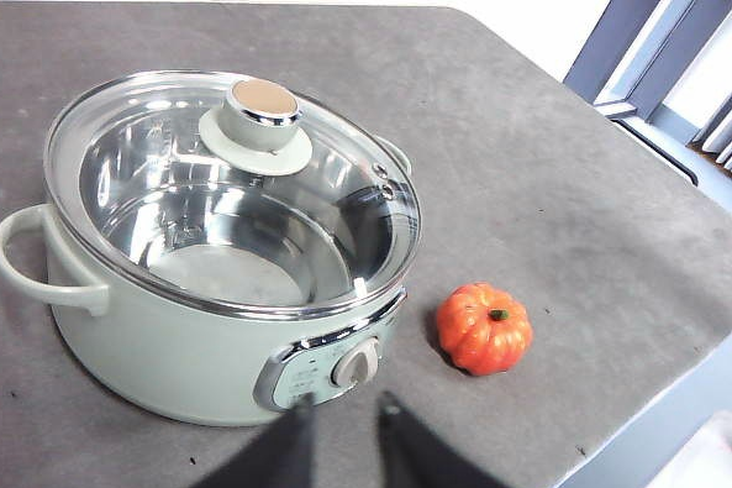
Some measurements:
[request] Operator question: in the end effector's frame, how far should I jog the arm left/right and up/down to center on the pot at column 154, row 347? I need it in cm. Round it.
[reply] 11 to the left, 7 down
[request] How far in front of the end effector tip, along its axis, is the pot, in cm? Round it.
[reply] 17
